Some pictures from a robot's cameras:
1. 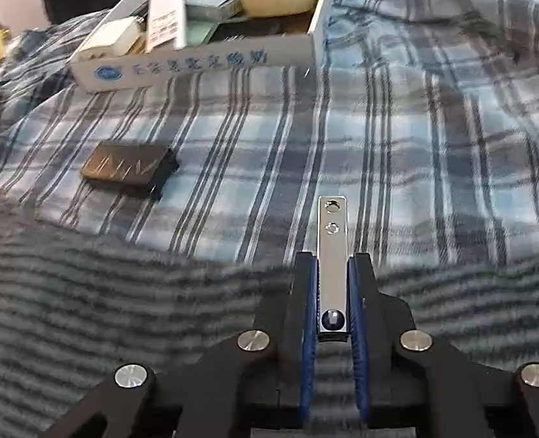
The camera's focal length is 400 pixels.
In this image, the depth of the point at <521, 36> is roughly 23.3 cm.
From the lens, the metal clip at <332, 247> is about 12.1 cm away.
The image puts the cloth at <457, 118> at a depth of 22.0 cm.
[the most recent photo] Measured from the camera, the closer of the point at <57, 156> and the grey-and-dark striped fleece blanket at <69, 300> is the grey-and-dark striped fleece blanket at <69, 300>.
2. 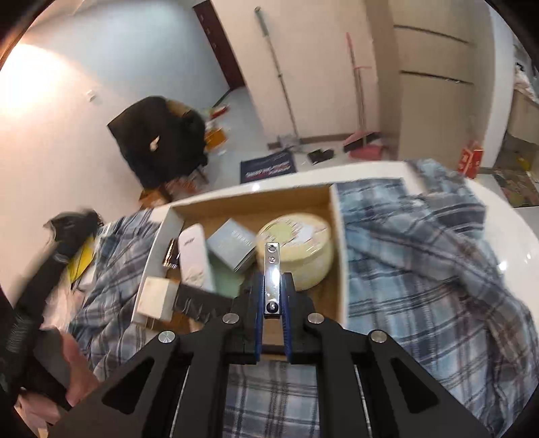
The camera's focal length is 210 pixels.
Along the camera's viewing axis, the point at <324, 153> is 143.7 cm out.
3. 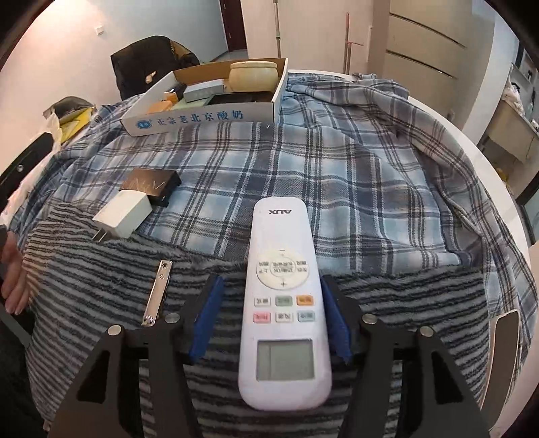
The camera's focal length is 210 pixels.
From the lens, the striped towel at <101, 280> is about 11.4 cm away.
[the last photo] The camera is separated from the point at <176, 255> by 13.8 cm.
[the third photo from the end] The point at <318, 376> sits 13.4 cm from the camera.
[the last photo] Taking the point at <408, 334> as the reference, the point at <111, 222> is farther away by 7.8 cm.
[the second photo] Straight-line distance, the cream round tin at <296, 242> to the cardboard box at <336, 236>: 5.0 cm.
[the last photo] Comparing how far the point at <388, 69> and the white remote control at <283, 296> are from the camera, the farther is the point at <388, 69>.
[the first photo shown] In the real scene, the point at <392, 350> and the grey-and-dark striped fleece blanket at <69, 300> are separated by 16.2 cm, point to point.
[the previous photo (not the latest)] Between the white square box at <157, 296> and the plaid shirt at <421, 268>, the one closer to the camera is the plaid shirt.
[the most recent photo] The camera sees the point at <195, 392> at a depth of 7.9 cm.
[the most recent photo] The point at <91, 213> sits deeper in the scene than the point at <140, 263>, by 5.5 cm.
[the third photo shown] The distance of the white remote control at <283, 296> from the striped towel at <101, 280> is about 13.4 cm.
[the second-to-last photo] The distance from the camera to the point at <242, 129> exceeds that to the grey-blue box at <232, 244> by 193.0 cm.
